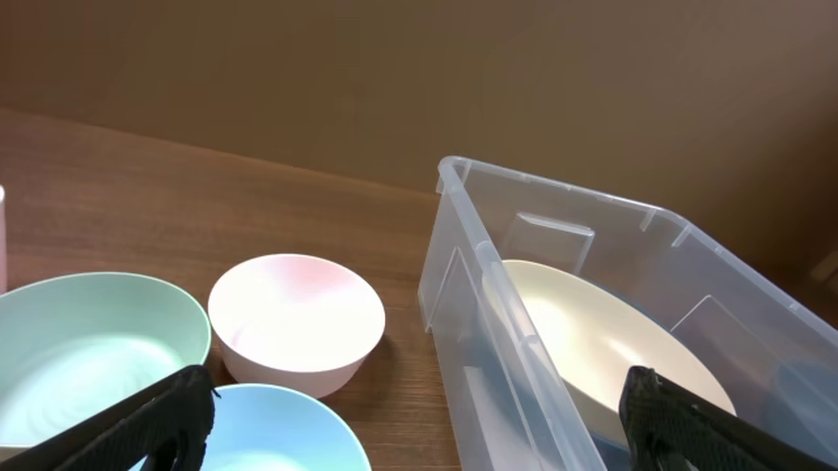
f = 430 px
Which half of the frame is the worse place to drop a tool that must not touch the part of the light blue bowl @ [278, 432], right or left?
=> left
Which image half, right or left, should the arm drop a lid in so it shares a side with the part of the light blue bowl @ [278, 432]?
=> left
